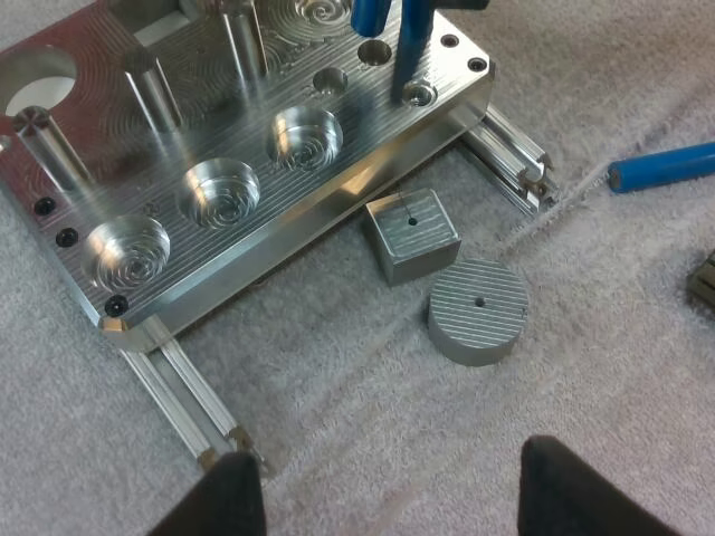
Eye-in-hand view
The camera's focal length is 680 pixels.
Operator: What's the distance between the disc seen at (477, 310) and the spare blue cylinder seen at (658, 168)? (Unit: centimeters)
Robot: 14.7 cm.
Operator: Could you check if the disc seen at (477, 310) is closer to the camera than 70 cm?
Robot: Yes.
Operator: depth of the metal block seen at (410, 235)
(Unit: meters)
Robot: 0.358 m.
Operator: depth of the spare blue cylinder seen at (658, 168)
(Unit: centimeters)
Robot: 39.4 cm.
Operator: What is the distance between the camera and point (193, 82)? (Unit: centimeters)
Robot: 36.6 cm.
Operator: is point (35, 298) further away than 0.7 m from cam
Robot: No.
